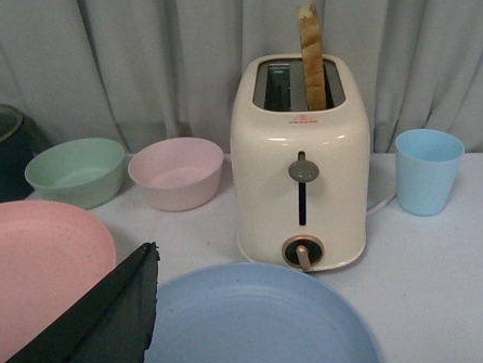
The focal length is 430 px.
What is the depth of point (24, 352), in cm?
6.9
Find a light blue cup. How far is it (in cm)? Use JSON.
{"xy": [429, 170], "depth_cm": 46.4}
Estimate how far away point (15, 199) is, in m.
0.552
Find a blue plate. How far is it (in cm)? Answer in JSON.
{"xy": [260, 337], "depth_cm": 36.6}
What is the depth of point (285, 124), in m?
0.366
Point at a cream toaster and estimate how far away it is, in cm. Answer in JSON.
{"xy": [301, 177], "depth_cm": 34.1}
